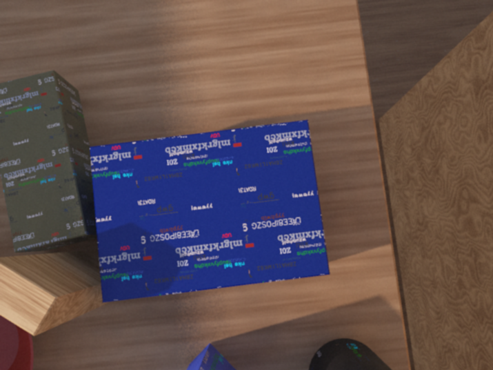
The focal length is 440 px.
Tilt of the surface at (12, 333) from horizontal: 0°
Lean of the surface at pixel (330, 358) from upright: 0°
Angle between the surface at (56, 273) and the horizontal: 90°
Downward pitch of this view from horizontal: 83°
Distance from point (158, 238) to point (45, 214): 9 cm
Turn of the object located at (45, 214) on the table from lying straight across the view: 76°
